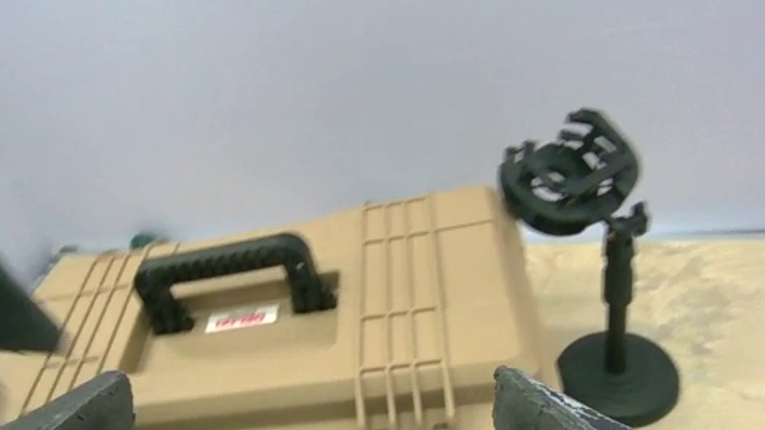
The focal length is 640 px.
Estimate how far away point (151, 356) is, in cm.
50.8
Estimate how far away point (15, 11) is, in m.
0.82
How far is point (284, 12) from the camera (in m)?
0.71
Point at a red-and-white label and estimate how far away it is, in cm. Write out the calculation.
Position in the image: (263, 315)
Opposite edges: (207, 324), (276, 313)
Size in pixels = sqrt((276 - 207)^2 + (324 - 313)^2) = 70 px
Actual size: about 5.8 cm
Depth = focal length * actual size / size in pixels = 640 * 5.8 / 70 = 53.0 cm
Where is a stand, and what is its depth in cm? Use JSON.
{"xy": [619, 371], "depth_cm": 60.1}
